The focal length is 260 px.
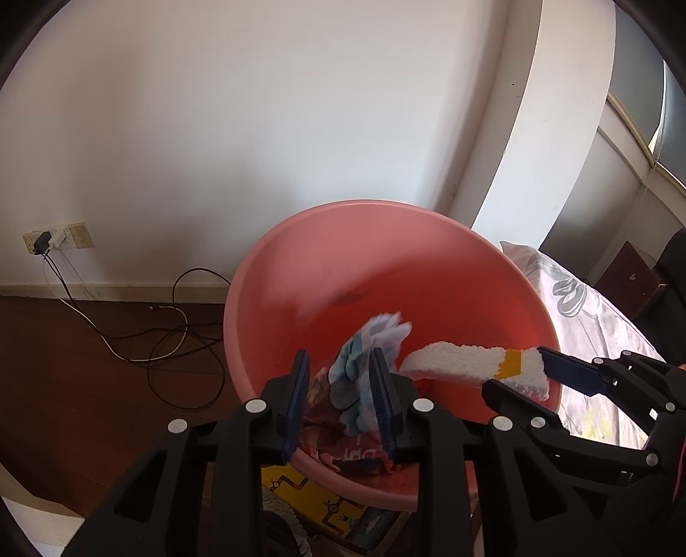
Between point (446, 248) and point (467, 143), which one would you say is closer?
point (446, 248)

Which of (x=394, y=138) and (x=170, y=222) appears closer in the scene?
(x=394, y=138)

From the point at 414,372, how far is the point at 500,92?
1.810 feet

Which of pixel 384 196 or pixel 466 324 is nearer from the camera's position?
pixel 466 324

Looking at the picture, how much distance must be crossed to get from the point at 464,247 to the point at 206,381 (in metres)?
0.633

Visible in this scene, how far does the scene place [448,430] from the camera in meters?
0.063

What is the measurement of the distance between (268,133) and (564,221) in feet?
3.735

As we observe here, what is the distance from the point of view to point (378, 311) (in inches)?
11.68

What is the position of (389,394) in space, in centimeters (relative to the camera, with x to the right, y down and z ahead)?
(1.6, 3.5, 8.3)

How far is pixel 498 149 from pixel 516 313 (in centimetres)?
39.1

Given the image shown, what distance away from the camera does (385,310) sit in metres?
0.293

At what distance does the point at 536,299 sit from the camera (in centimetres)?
16.6

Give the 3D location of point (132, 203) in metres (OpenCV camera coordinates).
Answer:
(-0.501, -0.210, 0.459)

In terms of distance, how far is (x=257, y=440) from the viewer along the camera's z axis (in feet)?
0.212

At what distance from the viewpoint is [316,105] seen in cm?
39.6

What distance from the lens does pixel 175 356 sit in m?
0.595

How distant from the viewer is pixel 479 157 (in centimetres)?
45.5

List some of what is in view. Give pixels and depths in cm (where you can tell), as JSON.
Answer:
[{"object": "yellow band", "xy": [509, 363]}, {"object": "blurred blue-and-white wrapper", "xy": [369, 343]}, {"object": "pink basin", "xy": [326, 240], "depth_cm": 21.5}]
